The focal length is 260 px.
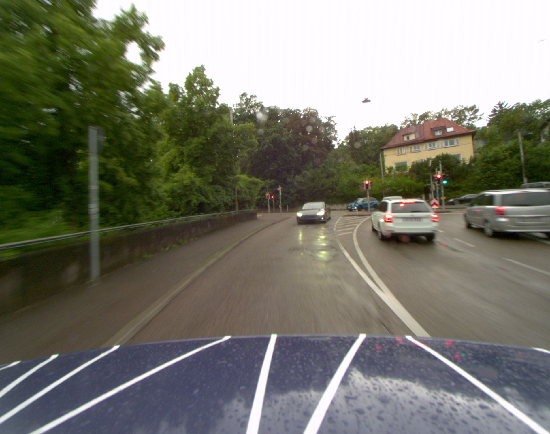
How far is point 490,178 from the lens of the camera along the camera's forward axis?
37163 millimetres

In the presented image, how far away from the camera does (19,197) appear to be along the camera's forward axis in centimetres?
614

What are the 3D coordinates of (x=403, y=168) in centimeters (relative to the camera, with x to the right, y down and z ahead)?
(2371, -903, 4825)

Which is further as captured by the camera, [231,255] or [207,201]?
[207,201]

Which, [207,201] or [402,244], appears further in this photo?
[207,201]

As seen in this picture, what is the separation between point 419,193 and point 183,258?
44261mm

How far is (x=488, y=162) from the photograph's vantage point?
122ft

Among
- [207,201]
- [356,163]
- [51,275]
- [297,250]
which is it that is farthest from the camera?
[356,163]

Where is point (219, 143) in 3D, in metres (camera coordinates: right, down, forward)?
(-3.35, -4.40, 15.53)

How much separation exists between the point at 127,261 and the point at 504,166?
46699mm

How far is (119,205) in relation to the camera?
8.93m

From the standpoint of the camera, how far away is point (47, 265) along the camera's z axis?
14.3 feet

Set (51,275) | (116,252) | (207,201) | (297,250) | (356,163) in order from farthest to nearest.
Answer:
1. (356,163)
2. (207,201)
3. (297,250)
4. (116,252)
5. (51,275)

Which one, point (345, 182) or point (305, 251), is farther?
point (345, 182)

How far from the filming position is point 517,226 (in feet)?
25.6

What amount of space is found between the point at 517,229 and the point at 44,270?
11502mm

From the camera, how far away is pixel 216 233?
1383 cm

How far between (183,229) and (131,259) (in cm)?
347

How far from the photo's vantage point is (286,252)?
8842 mm

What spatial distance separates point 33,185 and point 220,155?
11314 mm

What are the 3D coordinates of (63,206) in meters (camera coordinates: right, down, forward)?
(-5.69, -0.28, 7.03)

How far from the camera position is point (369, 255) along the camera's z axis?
793cm

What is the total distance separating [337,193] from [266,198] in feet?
44.1
